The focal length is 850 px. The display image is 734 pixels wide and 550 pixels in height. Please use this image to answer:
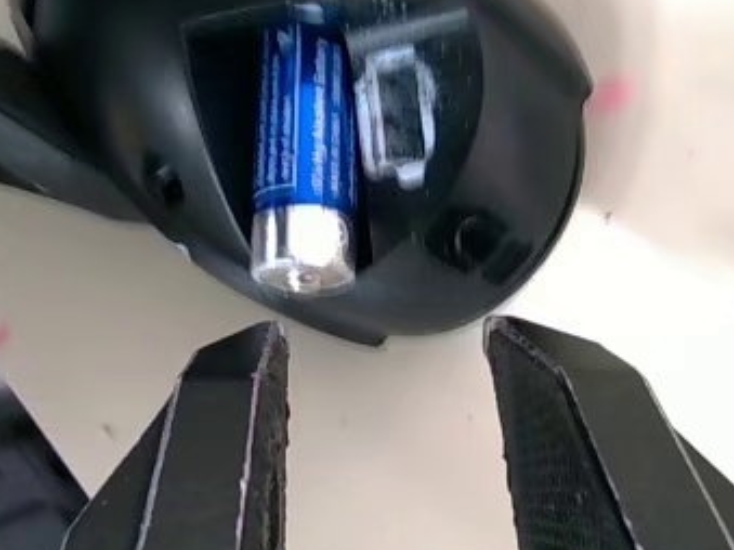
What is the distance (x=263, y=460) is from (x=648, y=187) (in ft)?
0.253

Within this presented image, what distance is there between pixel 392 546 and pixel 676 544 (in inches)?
3.35

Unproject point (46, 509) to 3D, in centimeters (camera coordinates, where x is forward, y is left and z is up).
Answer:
(32.3, 12.6, -9.2)

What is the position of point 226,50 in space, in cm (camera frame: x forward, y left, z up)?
(11.9, 2.0, 3.1)

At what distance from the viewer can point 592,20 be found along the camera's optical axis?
0.408 ft

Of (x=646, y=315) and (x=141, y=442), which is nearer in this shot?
(x=141, y=442)

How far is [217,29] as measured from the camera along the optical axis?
0.384ft

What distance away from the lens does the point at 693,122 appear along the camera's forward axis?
0.394 ft

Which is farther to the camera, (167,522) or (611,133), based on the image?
(611,133)

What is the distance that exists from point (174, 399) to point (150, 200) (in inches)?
2.33

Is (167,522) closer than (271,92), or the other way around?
(167,522)

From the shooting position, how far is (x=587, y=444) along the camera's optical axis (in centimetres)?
7.0

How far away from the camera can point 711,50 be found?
11.8cm

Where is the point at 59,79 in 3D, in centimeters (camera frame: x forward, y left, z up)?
(13.3, 4.9, 3.1)

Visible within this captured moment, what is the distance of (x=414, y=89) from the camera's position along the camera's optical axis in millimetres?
113

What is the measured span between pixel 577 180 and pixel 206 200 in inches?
2.07

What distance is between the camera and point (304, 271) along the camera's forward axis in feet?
0.370

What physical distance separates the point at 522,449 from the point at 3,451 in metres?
0.307

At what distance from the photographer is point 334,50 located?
11.6cm

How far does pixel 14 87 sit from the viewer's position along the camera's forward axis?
0.435 feet
